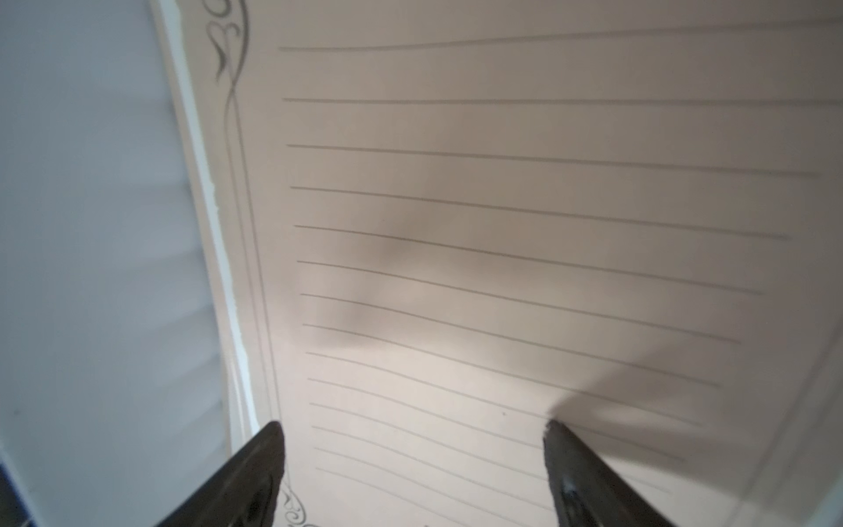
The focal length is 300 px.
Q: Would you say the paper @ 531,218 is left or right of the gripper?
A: right
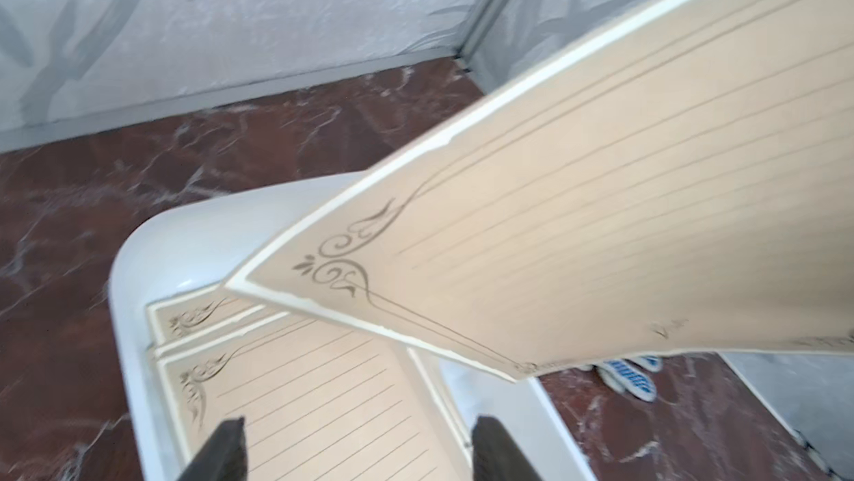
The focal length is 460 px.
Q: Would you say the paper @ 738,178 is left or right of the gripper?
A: right
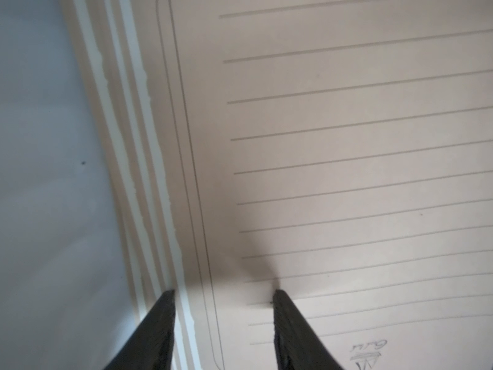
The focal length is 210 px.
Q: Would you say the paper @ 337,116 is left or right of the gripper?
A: right
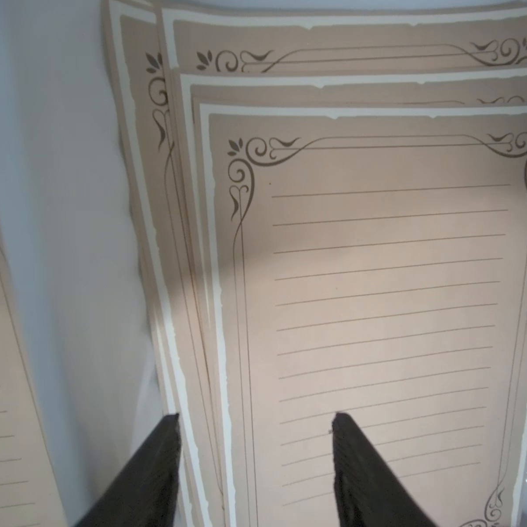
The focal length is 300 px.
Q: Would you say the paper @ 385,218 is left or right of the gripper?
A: right
